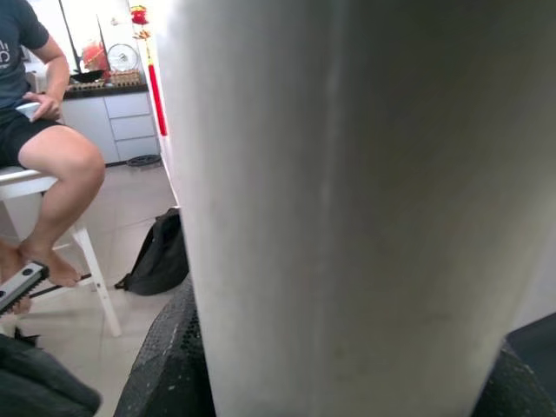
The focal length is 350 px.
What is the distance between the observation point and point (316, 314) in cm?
6.1

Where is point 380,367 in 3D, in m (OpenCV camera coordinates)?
(0.019, 0.030, 0.064)

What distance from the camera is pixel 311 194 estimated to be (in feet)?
0.18

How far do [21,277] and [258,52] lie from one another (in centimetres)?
22.1

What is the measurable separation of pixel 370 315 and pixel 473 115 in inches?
1.40

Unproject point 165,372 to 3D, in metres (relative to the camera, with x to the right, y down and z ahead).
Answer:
(-0.020, 0.030, 0.062)

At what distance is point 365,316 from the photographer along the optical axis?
0.198ft

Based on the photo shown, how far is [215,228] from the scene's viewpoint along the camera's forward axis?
0.06 meters

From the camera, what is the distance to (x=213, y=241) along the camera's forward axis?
64mm

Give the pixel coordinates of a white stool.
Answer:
(31, 186)

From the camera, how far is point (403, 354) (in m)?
0.06

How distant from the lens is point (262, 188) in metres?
0.06

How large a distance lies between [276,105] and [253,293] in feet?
0.11

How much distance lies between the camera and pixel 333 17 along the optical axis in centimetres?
4.8

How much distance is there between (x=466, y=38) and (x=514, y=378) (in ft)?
0.20
